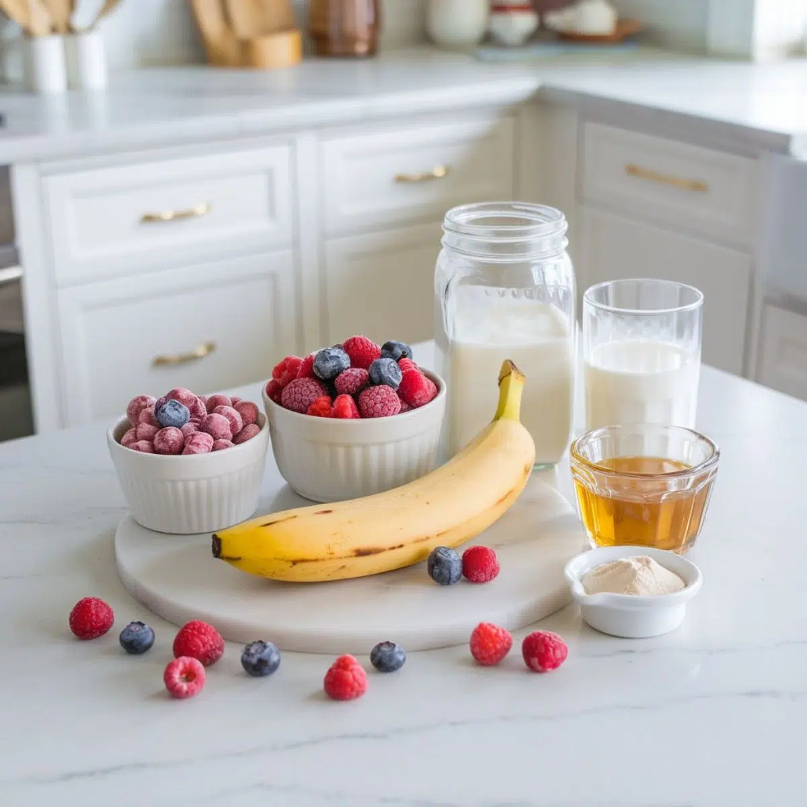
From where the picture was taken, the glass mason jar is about 1150mm away.
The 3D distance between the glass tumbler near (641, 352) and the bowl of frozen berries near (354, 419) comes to 203mm.
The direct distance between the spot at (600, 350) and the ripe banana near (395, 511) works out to 208mm.
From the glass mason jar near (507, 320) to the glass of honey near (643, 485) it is 185mm.
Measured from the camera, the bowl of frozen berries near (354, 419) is 1051mm away.
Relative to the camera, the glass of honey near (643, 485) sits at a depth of 1006mm.
